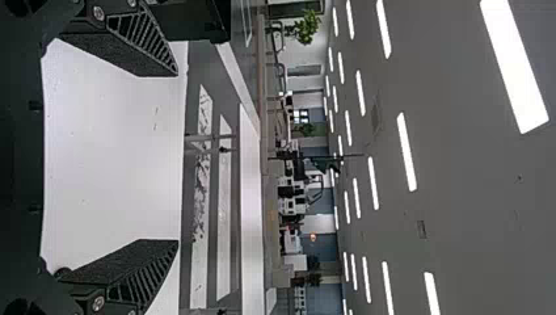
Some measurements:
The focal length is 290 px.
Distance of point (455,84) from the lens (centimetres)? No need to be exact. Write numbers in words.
three hundred one centimetres

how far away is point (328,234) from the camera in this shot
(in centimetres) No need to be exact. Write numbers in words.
one thousand two hundred seventy-two centimetres

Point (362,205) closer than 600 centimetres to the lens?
no

